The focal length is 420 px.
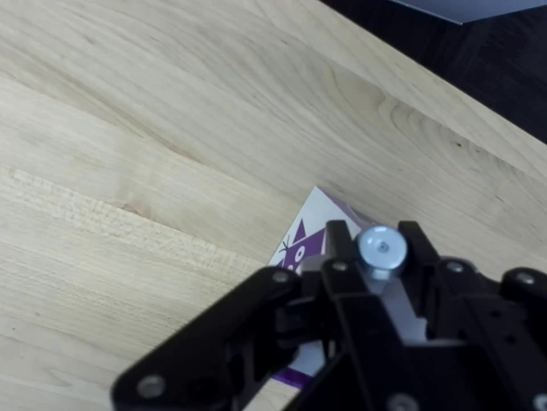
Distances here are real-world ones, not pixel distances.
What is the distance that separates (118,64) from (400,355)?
202mm

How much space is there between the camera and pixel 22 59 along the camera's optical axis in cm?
21.4

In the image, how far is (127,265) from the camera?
0.25 meters

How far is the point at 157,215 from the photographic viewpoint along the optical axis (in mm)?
245

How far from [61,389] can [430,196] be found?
262 millimetres

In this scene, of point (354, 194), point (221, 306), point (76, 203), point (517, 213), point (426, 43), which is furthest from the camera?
point (426, 43)

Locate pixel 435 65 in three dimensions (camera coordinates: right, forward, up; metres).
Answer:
(0.443, 1.118, 0.382)

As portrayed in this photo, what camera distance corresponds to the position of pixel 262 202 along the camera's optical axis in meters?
0.25

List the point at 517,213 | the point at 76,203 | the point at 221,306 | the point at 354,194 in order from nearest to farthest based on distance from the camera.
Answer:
the point at 221,306 → the point at 76,203 → the point at 354,194 → the point at 517,213

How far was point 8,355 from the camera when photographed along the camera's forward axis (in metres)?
0.26

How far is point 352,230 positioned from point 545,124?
132.8 centimetres

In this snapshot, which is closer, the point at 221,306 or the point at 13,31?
the point at 221,306

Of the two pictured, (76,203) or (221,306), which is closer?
(221,306)

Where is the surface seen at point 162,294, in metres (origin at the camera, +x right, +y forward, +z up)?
(-0.068, 0.259, -0.054)

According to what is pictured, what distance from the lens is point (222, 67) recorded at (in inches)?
8.96

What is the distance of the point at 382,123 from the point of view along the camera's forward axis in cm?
24.9

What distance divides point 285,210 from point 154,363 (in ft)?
0.57

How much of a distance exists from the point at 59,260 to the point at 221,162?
0.11 meters

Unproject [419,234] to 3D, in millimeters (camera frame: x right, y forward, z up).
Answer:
(53, 148, -11)

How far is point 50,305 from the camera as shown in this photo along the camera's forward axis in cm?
25.1

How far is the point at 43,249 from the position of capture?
0.792ft

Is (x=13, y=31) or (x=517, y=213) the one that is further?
(x=517, y=213)

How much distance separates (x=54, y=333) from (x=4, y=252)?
5.6 cm
